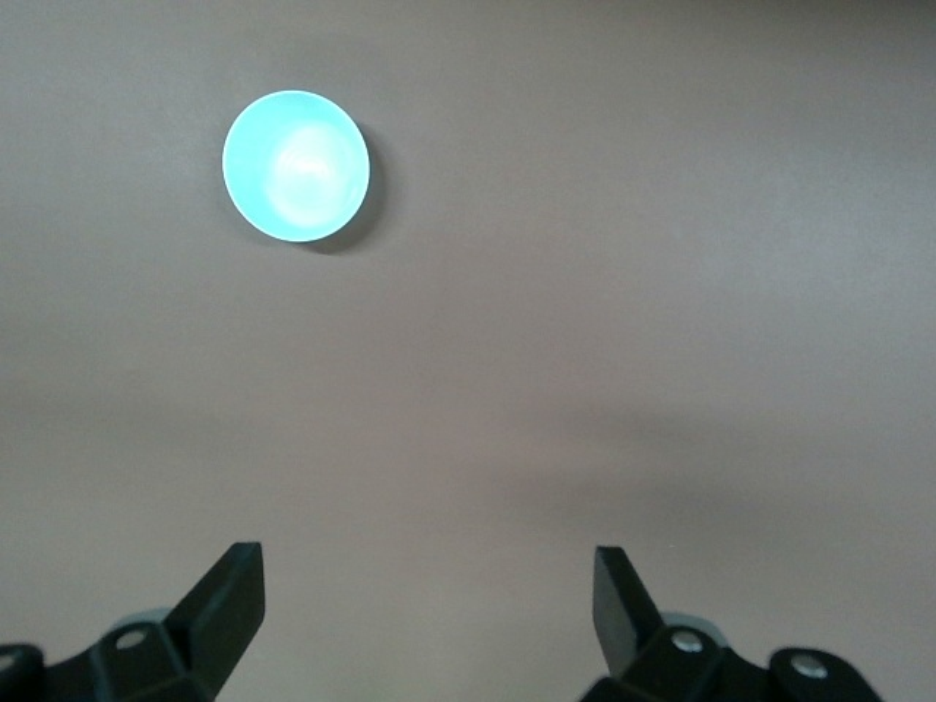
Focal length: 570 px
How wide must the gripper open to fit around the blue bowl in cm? roughly 12.0 centimetres
